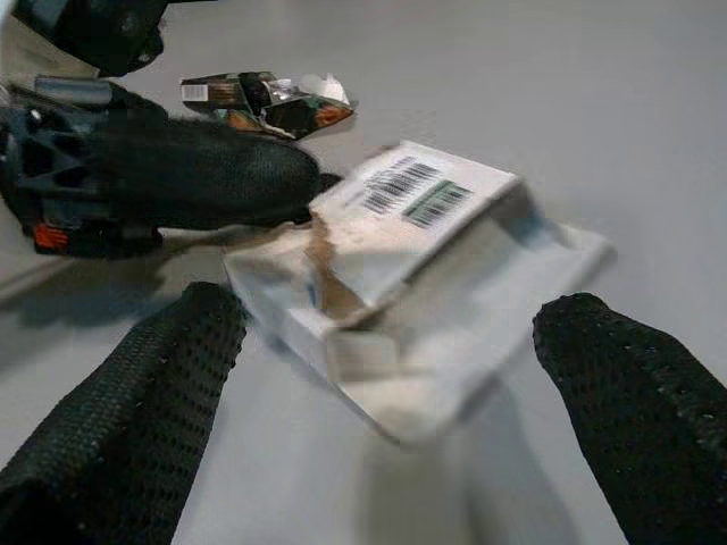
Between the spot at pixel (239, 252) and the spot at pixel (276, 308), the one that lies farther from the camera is the spot at pixel (239, 252).
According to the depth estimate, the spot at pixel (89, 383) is 7 cm from the camera.
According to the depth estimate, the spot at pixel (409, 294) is 18 cm from the camera.
